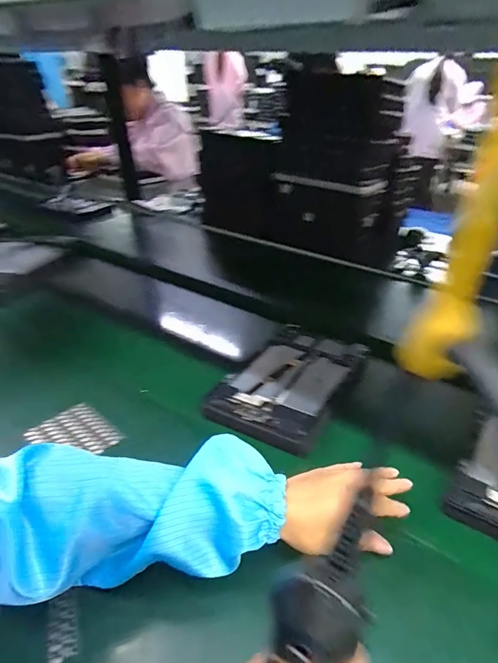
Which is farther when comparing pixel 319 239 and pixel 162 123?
pixel 162 123

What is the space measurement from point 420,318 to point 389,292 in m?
0.111

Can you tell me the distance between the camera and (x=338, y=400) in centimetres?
55.1

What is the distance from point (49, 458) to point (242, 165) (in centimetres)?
97.6

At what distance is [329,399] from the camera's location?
1.763 ft

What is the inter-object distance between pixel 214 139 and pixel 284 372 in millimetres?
823

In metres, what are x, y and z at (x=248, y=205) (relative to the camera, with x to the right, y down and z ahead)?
(0.004, -0.329, 1.133)

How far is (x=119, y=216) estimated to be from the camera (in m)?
1.390

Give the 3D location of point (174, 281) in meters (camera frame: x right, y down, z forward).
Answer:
(-0.161, -0.104, 0.928)

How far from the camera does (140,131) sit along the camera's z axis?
6.619 ft

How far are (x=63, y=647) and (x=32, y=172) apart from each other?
6.551 feet

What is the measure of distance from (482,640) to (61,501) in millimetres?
387

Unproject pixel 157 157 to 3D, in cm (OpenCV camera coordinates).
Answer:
(-37.3, -71.3, 184.5)

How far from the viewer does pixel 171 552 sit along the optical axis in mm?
301

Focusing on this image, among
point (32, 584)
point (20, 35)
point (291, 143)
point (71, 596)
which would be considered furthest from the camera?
point (291, 143)

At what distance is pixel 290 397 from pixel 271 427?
0.061 m

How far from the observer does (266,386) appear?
1.806 ft

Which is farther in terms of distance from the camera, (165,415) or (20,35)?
(20,35)

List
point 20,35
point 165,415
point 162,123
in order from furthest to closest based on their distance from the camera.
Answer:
point 162,123 → point 20,35 → point 165,415

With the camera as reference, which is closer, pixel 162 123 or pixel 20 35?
pixel 20 35

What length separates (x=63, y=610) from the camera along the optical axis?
1.070 feet

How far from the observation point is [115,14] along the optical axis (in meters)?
0.516

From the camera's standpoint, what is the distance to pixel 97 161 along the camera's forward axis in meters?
2.006
